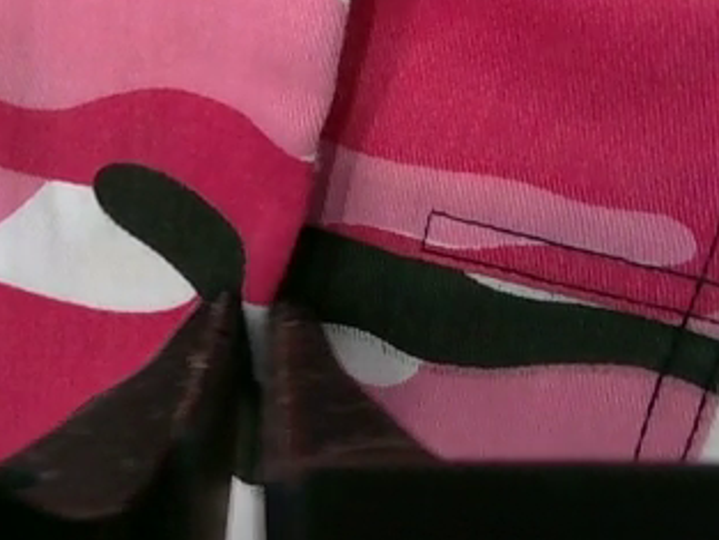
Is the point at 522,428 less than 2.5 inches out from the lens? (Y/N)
N
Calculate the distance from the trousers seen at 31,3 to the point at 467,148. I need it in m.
0.071 metres
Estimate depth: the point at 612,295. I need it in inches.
5.5 inches
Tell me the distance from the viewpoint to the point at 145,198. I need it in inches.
5.6 inches
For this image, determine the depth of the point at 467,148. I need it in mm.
136 millimetres
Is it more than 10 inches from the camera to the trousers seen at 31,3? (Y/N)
N
